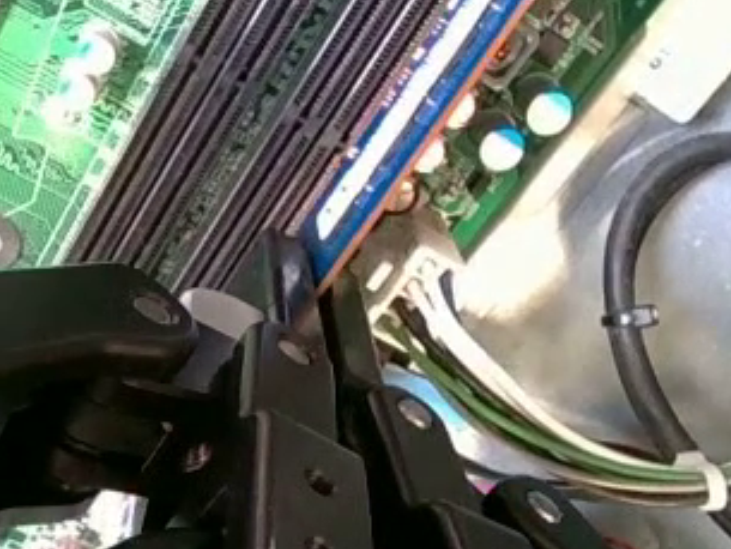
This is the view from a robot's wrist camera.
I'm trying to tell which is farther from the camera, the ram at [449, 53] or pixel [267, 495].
The more distant is the ram at [449, 53].
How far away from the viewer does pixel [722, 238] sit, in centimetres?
That's 20.8 centimetres.
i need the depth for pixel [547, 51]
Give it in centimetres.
17.1 centimetres from the camera.
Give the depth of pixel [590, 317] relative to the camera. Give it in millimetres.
The depth is 213 millimetres.
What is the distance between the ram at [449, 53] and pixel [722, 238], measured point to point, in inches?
Best guess: 3.5 inches.
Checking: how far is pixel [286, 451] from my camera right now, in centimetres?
Its depth is about 9.4 centimetres.
